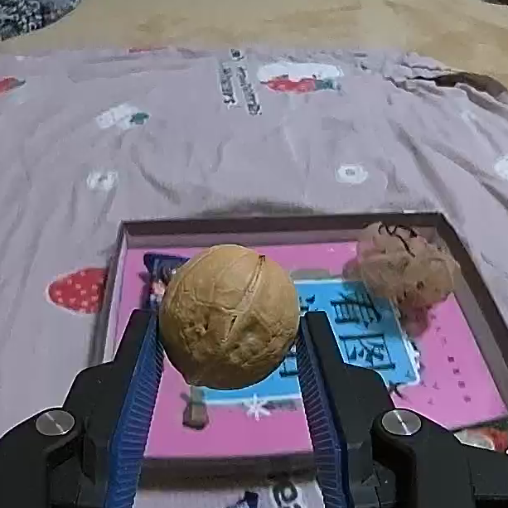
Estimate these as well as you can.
Prompt: Find the shallow box. Give the pixel, then the depth in cm.
Response: x=485, y=308, 37.8 cm

Prompt: how wide would u say the tan walnut is
Give it in cm. Tell me briefly.
Response: Width-wise, the tan walnut comes in at 3.3 cm.

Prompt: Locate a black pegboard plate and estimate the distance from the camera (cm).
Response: This image doesn't seem to have a black pegboard plate in it.

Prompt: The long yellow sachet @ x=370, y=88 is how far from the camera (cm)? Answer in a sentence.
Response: The camera can't see the long yellow sachet from here.

